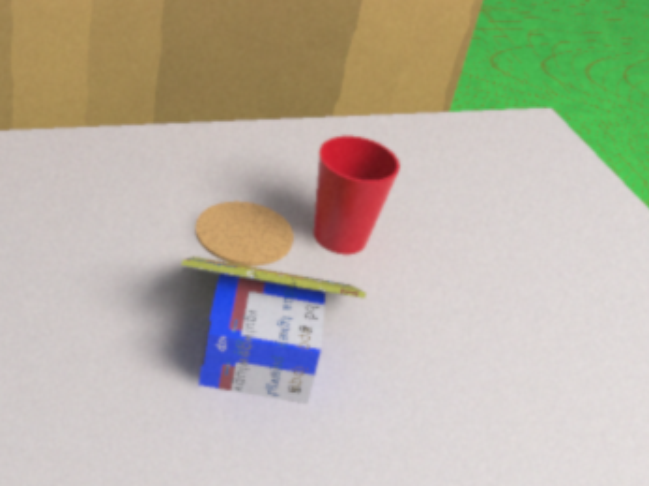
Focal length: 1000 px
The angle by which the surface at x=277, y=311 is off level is 0 degrees.
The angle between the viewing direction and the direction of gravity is 53 degrees.
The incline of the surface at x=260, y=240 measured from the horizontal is 0 degrees.
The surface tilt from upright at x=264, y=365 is 0 degrees.
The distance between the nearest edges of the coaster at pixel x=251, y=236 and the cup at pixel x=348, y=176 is 1.9 cm.
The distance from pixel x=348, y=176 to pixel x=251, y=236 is 10.3 cm.
